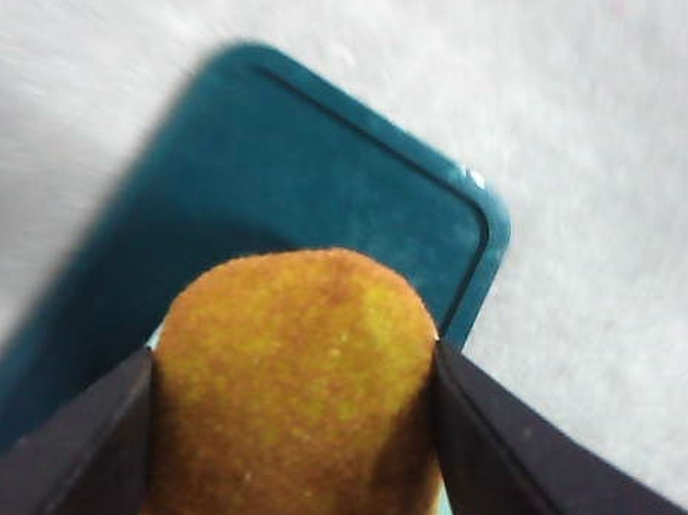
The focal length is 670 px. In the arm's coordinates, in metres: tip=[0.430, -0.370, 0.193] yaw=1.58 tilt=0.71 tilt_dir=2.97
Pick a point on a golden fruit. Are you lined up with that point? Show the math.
Golden fruit: at (294, 396)
Where the gripper would land if lowered straight down: (301, 364)
Error right in the picture: about -0.004 m
Error up in the picture: about -0.007 m
Picture right, in the arm's axes = (cos(yaw), sin(yaw)) = (cos(1.58), sin(1.58)) = (-0.009, 1.000)
Picture up, in the arm's axes = (-sin(yaw), cos(yaw)) = (-1.000, -0.009)
Move = error right * picture right + error up * picture up = -0.004 * (-0.009, 1.000) + (-0.007) * (-1.000, -0.009) = (0.007, -0.004) m
Target = tip + move = (0.430, -0.370) + (0.007, -0.004) = (0.437, -0.374) m
Distance to move = sqrt(0.007^2 + (-0.004)^2) = 0.008 m
Lined up (within 0.02 m)? 0.008 < 0.02, so yes
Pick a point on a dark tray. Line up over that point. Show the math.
Dark tray: at (300, 171)
Where the gripper would land if lowered straight down: (301, 364)
Error right in the picture: about 0.025 m
Error up in the picture: about 0.104 m
Picture right, in the arm's axes = (cos(yaw), sin(yaw)) = (cos(1.58), sin(1.58)) = (-0.009, 1.000)
Picture up, in the arm's axes = (-sin(yaw), cos(yaw)) = (-1.000, -0.009)
Move = error right * picture right + error up * picture up = 0.025 * (-0.009, 1.000) + 0.104 * (-1.000, -0.009) = (-0.104, 0.024) m
Target = tip + move = (0.430, -0.370) + (-0.104, 0.024) = (0.326, -0.346) m
Distance to move = sqrt((-0.104)^2 + 0.024^2) = 0.107 m
Already lined up (within 0.02 m)? 0.107 >= 0.02, so no
